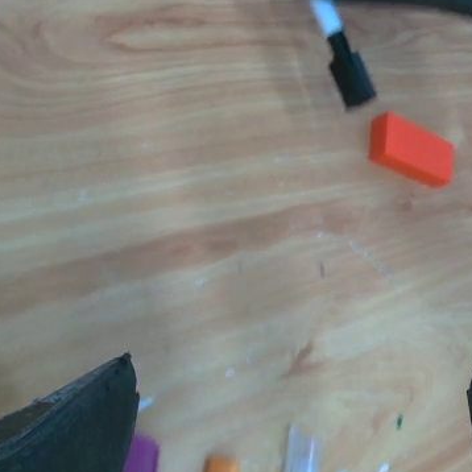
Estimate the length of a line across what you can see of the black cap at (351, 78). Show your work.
Physical size ~ 3.2 cm
Edge pixels: (333, 34), (362, 103)
Size in the image = sqrt((362 - 333)**2 + (103 - 34)**2) = 75 px
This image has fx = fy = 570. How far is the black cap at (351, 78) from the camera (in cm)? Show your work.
Depth = focal length * physical size / size in the image = 570 * 3.2 / 75 = 24.3 cm
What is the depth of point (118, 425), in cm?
13.3
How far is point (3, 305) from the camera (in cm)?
19.9
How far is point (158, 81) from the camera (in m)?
0.24
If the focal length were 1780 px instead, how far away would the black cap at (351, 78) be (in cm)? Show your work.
Depth = focal length * physical size / size in the image = 1780 * 3.2 / 75 = 75.9 cm
